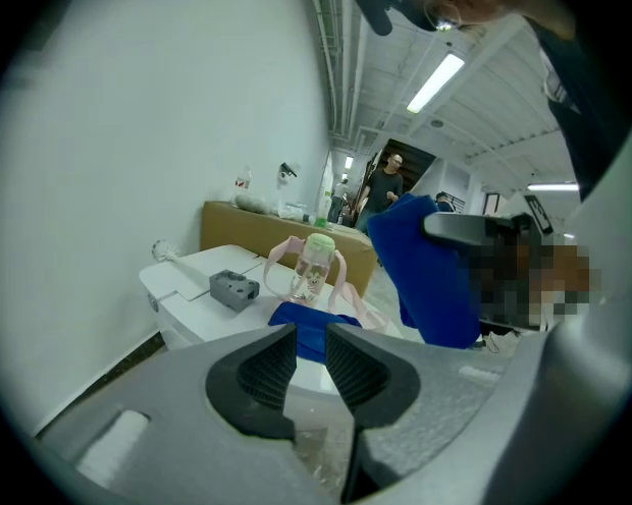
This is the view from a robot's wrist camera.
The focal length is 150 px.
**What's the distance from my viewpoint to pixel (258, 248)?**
24.3 in

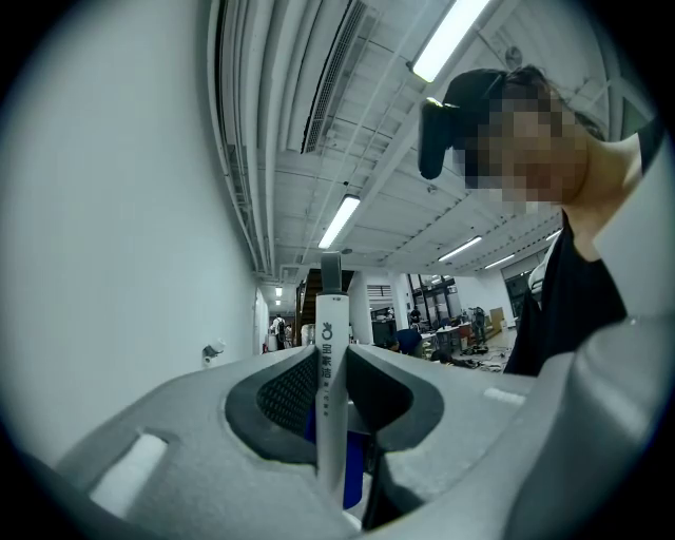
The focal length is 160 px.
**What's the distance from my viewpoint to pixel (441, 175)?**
68.1 in

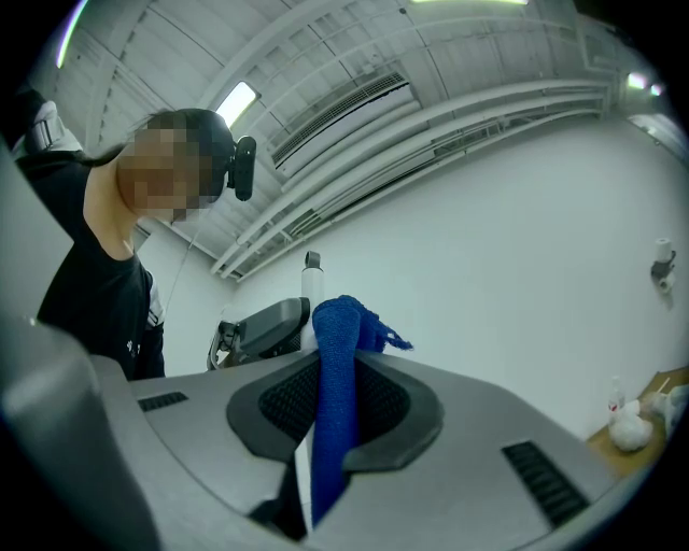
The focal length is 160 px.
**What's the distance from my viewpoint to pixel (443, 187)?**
42.6 in

